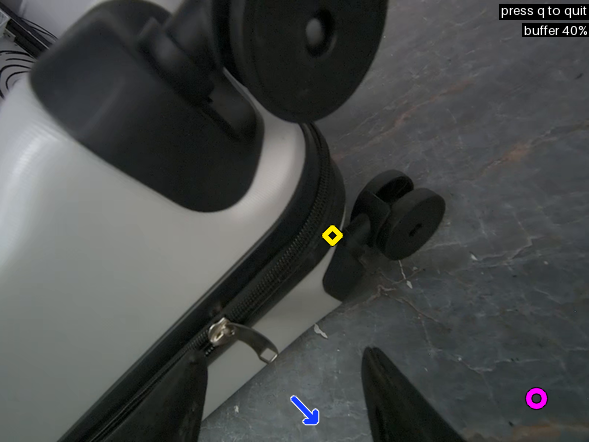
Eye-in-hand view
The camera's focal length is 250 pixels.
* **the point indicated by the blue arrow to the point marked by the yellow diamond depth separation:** 5.7 cm
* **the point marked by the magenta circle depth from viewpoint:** 14.6 cm
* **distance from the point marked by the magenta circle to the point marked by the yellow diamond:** 14.5 cm
